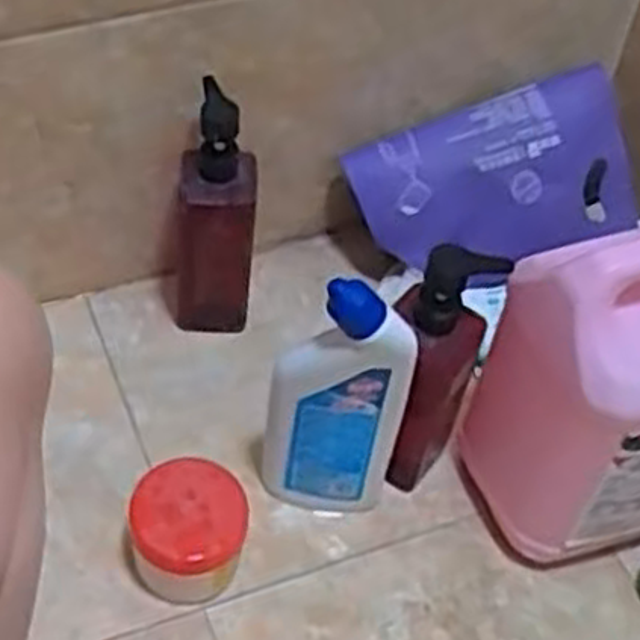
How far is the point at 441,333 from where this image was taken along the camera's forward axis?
0.656 metres

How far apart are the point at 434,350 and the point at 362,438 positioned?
0.077m

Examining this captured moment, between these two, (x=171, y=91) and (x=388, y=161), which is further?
(x=388, y=161)

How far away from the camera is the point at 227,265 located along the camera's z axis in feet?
2.417

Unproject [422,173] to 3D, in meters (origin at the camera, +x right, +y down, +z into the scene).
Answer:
(0.072, -0.103, 0.771)

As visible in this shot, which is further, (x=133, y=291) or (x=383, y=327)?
(x=133, y=291)

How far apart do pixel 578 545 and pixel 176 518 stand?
25.3 cm

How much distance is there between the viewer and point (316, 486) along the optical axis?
2.387 ft

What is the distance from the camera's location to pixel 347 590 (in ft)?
2.363

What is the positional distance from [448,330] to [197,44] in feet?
0.753

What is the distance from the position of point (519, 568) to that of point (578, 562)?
39 mm

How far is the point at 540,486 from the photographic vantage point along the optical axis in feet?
2.321

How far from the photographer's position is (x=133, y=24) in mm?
616

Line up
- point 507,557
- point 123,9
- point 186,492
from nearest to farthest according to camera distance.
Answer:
1. point 123,9
2. point 186,492
3. point 507,557

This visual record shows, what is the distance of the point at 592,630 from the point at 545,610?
29 millimetres

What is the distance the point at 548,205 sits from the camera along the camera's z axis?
2.631ft

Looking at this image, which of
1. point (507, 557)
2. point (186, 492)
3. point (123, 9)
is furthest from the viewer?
point (507, 557)

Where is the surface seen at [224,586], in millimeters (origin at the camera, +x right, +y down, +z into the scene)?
(-61, 167, 705)

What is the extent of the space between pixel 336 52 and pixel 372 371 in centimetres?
21.6

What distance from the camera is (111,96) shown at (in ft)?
2.158

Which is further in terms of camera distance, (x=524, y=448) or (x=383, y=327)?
(x=524, y=448)

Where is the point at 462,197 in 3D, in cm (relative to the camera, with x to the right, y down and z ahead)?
(10.1, -8.8, 78.6)

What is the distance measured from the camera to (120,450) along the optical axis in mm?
744
